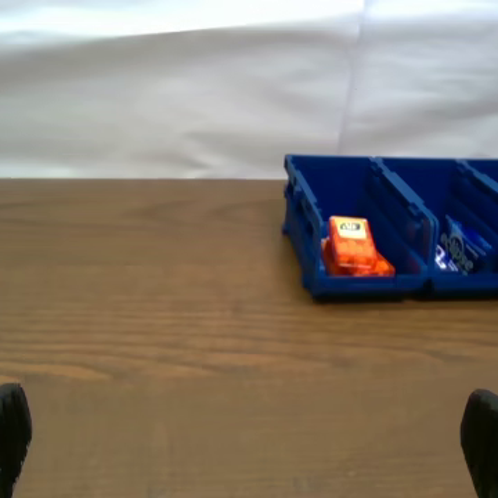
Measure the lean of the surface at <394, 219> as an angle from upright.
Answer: around 4°
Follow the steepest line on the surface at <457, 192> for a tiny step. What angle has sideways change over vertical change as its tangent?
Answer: around 1°
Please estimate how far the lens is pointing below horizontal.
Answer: around 32°
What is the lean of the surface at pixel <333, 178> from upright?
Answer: around 6°
